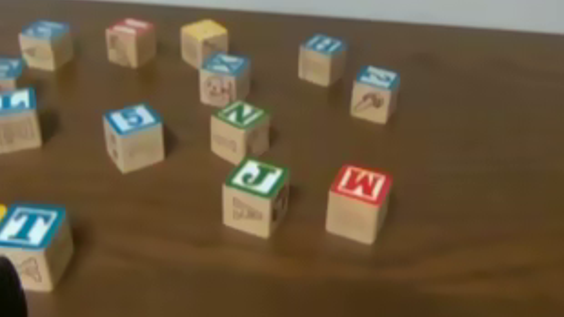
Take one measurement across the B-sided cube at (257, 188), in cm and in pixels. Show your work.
Actual span ≈ 4.1 cm
Edge pixels: (244, 232), (265, 164)
Apparent span = √((265 − 244)² + (232 − 164)²) = 71 px
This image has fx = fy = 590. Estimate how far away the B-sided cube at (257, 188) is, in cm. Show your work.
Depth = focal length × actual span ÷ apparent span = 590 × 4.1 ÷ 71 = 34.1 cm
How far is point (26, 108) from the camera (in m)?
0.388
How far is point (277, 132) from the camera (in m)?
0.437
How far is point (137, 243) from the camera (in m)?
0.334
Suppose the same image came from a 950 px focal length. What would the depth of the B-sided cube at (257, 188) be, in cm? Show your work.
Depth = focal length × actual span ÷ apparent span = 950 × 4.1 ÷ 71 = 54.9 cm
